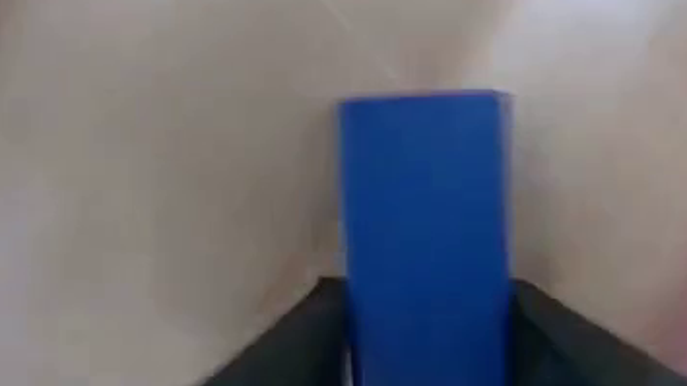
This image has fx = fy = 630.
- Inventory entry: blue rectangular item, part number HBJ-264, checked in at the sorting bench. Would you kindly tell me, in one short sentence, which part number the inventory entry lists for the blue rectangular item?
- The part number listed is HBJ-264.
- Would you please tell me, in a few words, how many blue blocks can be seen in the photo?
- One blue block
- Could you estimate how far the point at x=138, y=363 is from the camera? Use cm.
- 10.2 cm
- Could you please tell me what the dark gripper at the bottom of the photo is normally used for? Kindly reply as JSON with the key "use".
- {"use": "grasping and holding objects"}
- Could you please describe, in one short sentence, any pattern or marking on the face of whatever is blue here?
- Its face is plain, with no clear pattern or marking.
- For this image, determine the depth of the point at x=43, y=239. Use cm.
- 9.7 cm
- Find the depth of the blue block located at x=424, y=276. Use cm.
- 8.7 cm
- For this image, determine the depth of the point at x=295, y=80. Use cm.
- 9.2 cm
